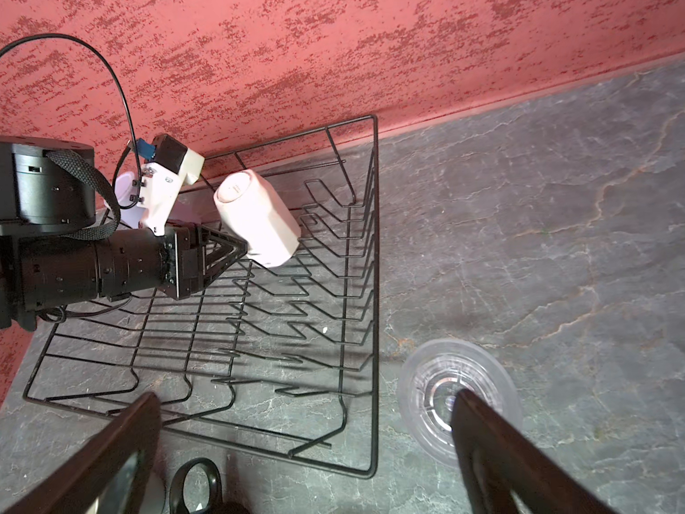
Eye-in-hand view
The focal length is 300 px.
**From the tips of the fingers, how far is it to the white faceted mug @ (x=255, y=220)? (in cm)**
It's 27.4 centimetres.

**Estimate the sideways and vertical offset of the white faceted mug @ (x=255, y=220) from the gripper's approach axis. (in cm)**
It's 5.0 centimetres left and 5.6 centimetres down.

